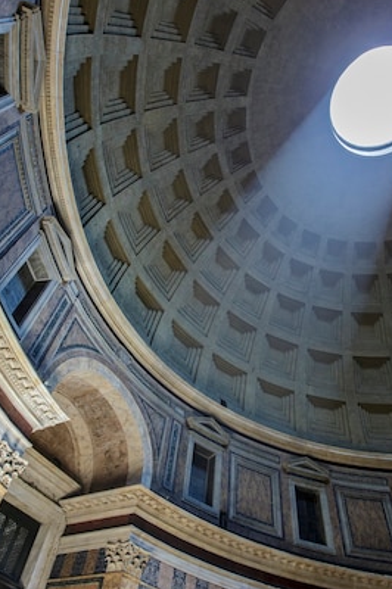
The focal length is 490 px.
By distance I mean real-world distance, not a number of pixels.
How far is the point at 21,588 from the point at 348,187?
18.1m

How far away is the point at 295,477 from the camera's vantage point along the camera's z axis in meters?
16.3

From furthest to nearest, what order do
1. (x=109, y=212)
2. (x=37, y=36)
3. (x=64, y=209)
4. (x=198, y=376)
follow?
(x=198, y=376) → (x=109, y=212) → (x=64, y=209) → (x=37, y=36)

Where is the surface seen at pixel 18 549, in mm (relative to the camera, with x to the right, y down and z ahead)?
(-4466, 6438, 12130)

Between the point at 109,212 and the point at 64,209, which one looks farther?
the point at 109,212

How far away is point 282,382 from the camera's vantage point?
19.0 metres

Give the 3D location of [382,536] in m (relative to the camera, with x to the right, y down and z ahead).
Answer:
(6.00, 7.80, 15.46)

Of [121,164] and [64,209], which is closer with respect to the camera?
[64,209]

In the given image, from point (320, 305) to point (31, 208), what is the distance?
44.6 ft

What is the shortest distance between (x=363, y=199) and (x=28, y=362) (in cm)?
1630

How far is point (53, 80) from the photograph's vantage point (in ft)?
32.6

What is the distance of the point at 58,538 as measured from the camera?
12650mm

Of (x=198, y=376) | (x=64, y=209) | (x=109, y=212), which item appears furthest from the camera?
(x=198, y=376)

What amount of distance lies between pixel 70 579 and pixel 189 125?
13600mm

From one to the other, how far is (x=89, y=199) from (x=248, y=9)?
777 centimetres

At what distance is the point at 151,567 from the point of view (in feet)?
36.9

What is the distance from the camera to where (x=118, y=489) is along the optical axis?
12.0m

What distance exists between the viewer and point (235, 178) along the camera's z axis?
722 inches

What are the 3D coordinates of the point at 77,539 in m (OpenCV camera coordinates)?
(-2.98, 6.16, 12.10)

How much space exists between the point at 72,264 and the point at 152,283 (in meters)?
4.74

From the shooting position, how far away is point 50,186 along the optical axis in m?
11.1

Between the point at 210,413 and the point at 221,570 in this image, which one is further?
the point at 210,413

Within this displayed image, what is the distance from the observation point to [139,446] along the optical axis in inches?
515
